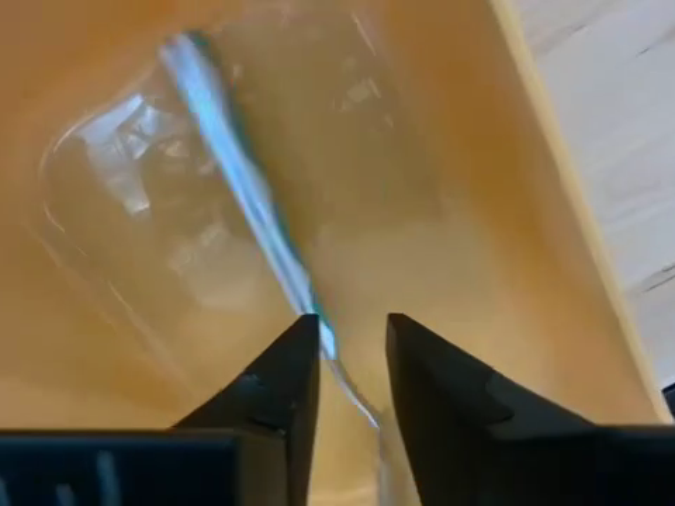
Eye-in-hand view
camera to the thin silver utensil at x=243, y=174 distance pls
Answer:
around 12.8 cm
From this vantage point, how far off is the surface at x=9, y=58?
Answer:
around 11.1 cm
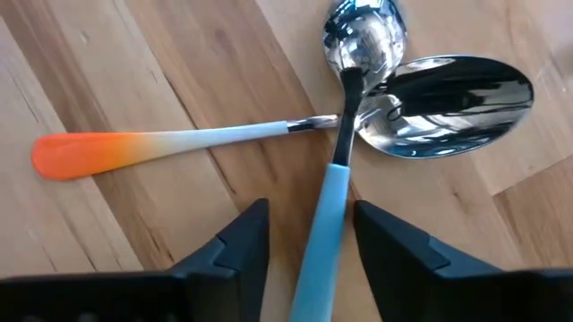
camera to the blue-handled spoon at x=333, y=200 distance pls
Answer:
around 9.3 cm
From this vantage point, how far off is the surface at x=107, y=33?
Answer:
around 10.3 cm
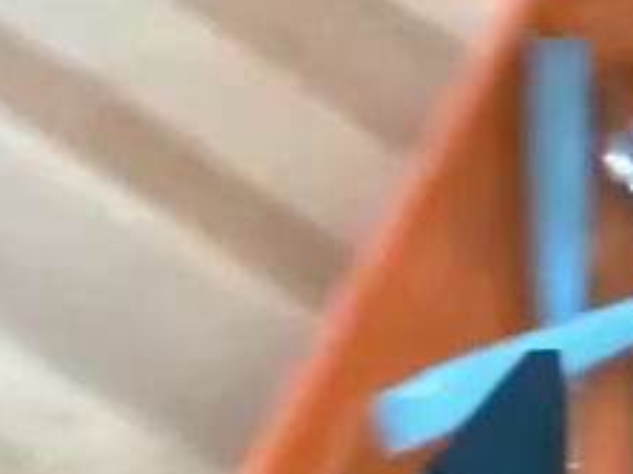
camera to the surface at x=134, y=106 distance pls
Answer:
around 24.1 cm
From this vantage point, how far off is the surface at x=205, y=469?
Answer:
around 23.0 cm
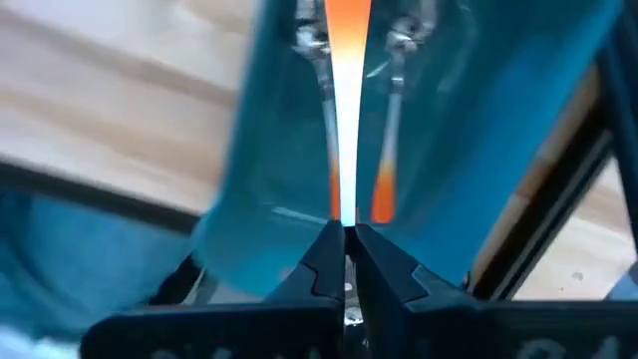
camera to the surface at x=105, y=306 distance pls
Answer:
around 28.2 cm
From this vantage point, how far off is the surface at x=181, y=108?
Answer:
around 21.6 cm
